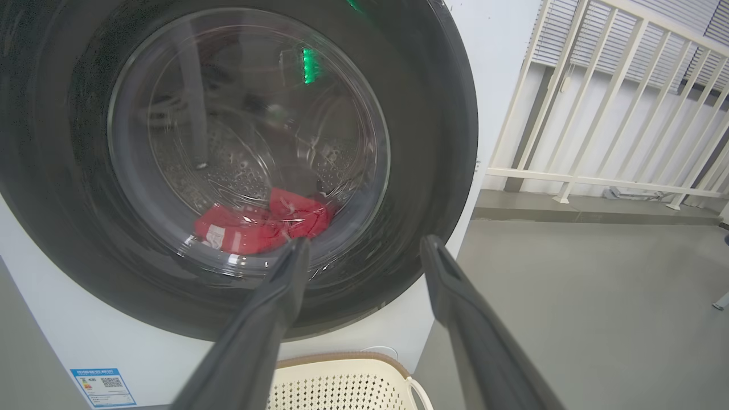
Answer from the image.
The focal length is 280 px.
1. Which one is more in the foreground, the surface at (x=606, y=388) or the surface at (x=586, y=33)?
the surface at (x=606, y=388)
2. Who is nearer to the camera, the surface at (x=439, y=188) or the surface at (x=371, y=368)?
the surface at (x=439, y=188)
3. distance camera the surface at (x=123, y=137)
27.2cm
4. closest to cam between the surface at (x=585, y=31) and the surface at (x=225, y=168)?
the surface at (x=225, y=168)
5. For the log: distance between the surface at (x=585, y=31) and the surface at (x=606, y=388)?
126.3cm
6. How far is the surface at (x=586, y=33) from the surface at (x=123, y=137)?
153.2cm
